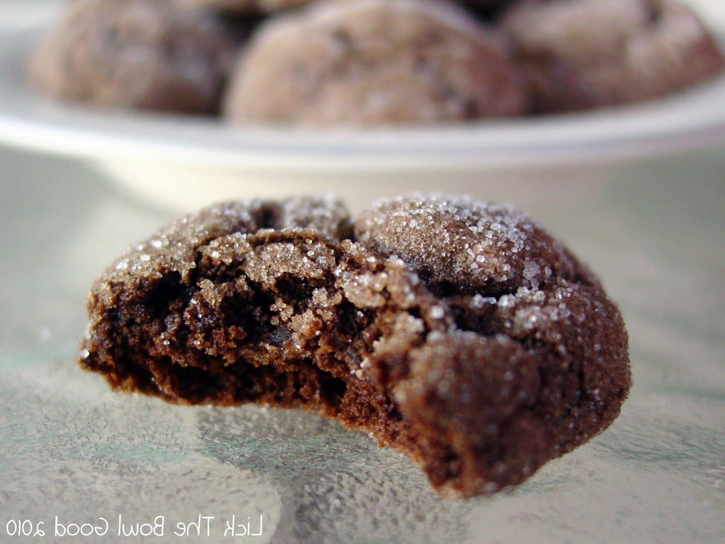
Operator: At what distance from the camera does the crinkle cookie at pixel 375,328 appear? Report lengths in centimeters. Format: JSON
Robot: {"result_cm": 9.1}
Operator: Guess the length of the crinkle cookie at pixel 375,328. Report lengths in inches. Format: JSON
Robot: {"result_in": 1.9}
